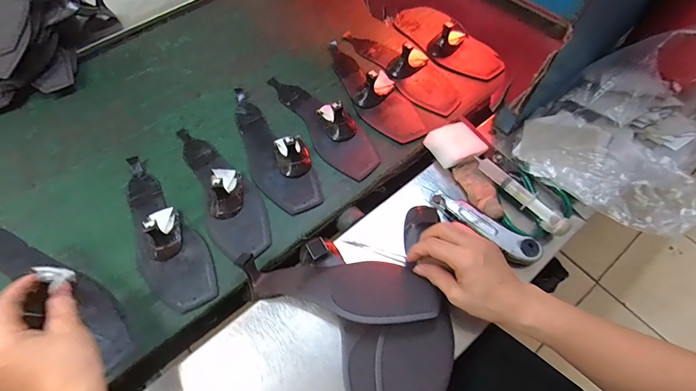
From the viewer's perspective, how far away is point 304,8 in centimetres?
73.9

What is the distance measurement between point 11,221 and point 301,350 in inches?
18.28

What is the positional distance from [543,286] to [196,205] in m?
0.730

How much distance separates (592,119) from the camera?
51.2cm

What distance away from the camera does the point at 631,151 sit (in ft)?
1.573

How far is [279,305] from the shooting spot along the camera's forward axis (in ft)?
1.414

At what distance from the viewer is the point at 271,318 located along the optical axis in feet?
1.392

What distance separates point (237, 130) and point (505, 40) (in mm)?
412

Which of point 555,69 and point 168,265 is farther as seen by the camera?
point 555,69

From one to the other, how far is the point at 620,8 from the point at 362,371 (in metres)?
0.610

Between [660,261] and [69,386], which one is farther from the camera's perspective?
[660,261]

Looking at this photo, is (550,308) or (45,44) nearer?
(550,308)

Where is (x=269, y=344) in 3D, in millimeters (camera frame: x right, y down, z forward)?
(-91, 171, 410)

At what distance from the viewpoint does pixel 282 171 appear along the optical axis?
53.8 cm

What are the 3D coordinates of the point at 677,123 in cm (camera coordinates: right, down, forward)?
(48.0, -10.5, 51.8)

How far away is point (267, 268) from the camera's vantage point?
47.5 cm

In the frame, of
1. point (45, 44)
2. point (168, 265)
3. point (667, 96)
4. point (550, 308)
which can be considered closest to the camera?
point (550, 308)

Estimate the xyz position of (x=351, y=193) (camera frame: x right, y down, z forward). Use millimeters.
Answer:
(5, -3, 522)

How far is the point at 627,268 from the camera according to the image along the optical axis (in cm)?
140.5

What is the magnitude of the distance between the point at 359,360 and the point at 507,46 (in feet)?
1.377

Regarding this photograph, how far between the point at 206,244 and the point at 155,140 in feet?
0.702

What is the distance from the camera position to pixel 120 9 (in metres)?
0.719

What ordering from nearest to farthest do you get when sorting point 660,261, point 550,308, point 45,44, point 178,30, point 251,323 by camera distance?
point 550,308, point 251,323, point 45,44, point 178,30, point 660,261
